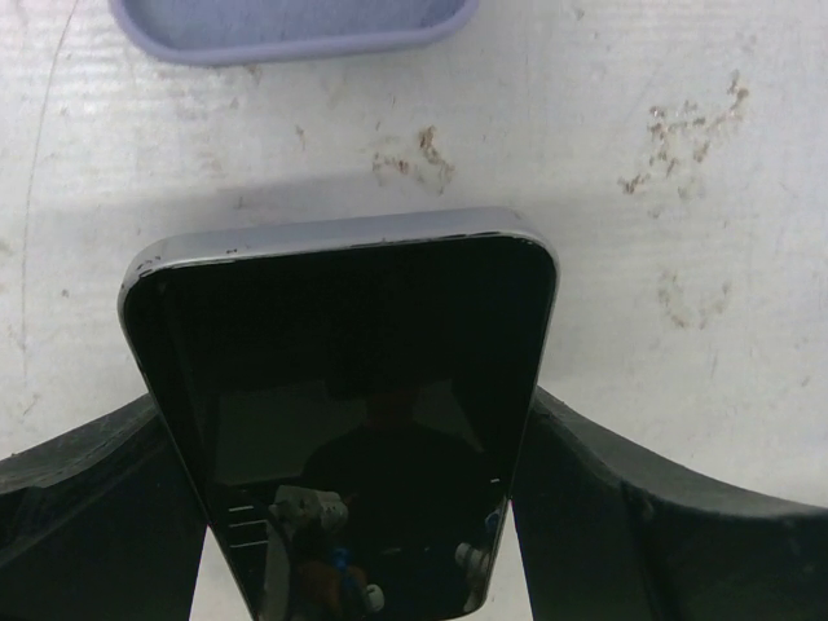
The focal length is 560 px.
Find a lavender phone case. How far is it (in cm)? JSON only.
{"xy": [294, 26], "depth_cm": 11.8}
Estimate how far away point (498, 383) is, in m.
0.11
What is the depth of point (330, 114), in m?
0.13
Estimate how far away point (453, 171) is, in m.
0.14
